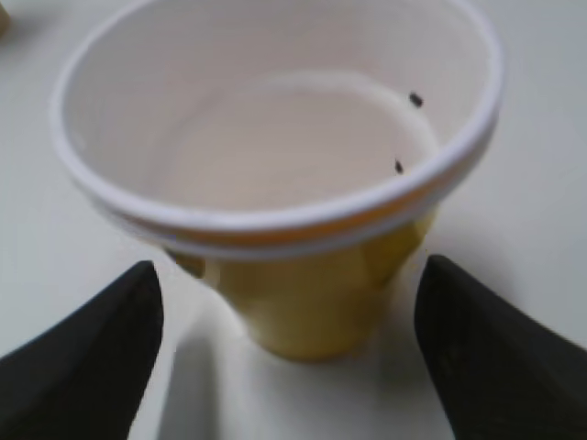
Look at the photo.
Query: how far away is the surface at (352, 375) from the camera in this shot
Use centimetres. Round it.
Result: 12 cm.
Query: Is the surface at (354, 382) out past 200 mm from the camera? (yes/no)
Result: No.
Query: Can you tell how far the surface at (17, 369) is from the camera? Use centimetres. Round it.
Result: 7 cm.
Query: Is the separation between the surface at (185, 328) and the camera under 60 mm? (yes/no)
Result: No.
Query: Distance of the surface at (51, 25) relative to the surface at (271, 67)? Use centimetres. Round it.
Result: 21 cm.
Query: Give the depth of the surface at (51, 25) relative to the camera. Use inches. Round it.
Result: 10 in.
